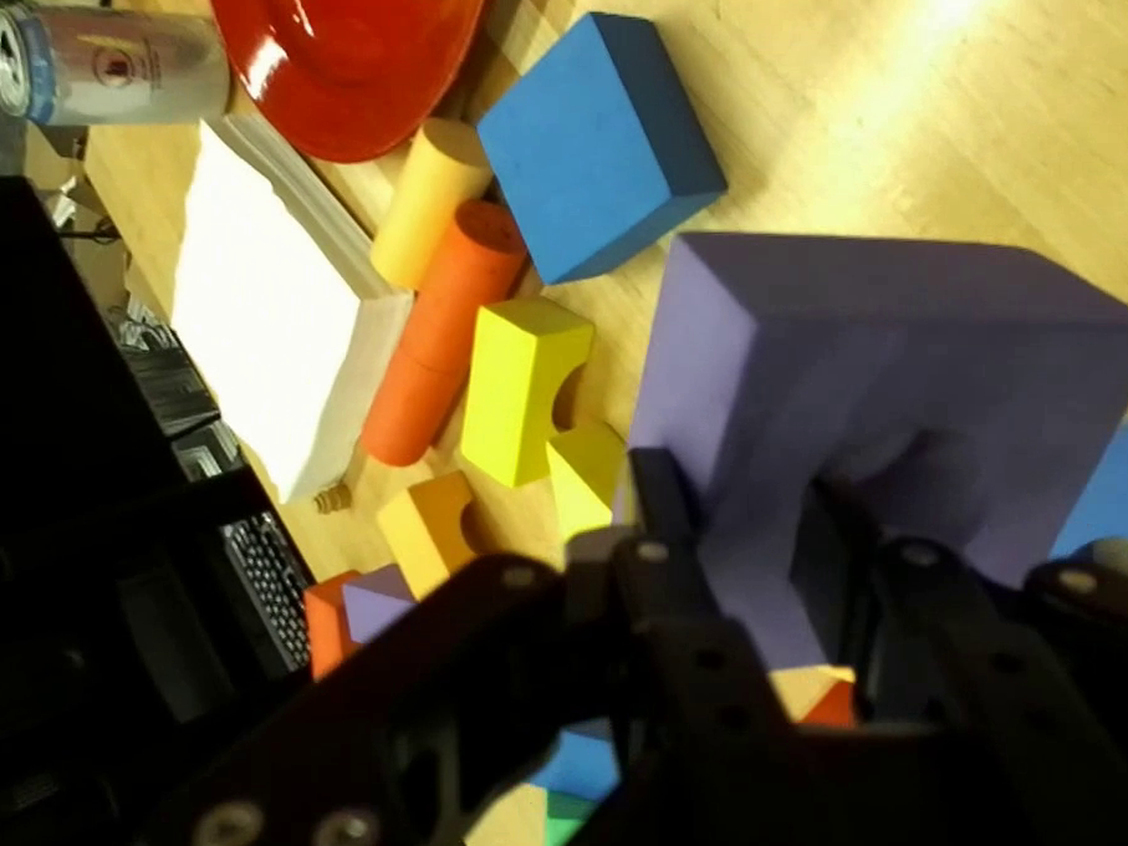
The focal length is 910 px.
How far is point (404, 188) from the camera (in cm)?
42.2
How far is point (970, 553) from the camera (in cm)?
17.0
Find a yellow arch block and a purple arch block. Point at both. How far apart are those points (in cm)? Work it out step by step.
Yellow arch block: at (514, 395), depth: about 40.1 cm
Purple arch block: at (930, 295), depth: about 15.0 cm
Offset in the image plane: about 8.5 cm
Depth offset = 40.1 - 15.0 = 25.1 cm
Straight-line distance = sqrt(offset in the image plane^2 + depth offset^2) = sqrt(8.5^2 + 25.1^2) = 26.5 cm
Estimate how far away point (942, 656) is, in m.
0.10
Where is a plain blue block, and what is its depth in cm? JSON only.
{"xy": [581, 153], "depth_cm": 34.8}
